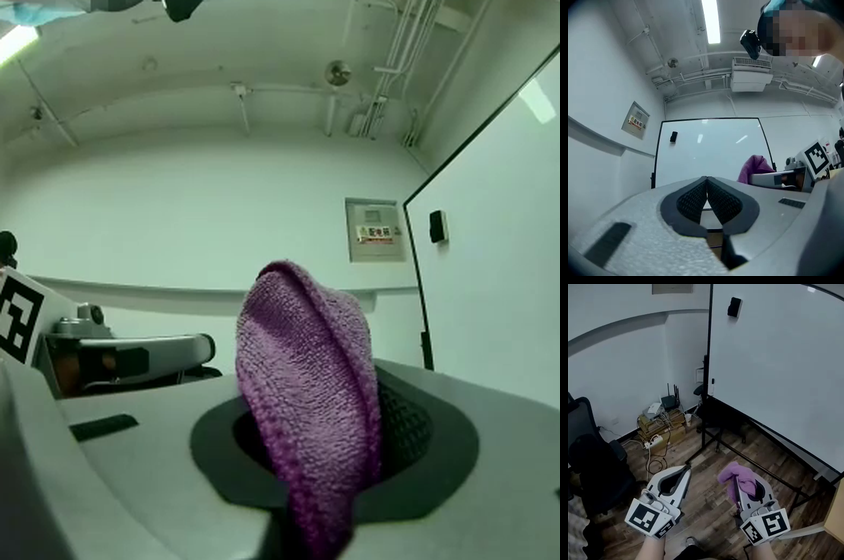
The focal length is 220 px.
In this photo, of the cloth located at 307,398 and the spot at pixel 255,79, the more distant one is the spot at pixel 255,79.
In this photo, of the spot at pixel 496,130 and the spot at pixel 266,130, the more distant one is the spot at pixel 266,130.
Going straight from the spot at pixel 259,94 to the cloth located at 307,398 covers 2.28 m.
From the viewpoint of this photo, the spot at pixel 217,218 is 1.68 m away.
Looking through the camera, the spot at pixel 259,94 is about 1.60 m away.
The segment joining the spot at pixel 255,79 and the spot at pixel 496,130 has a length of 2.03 m.
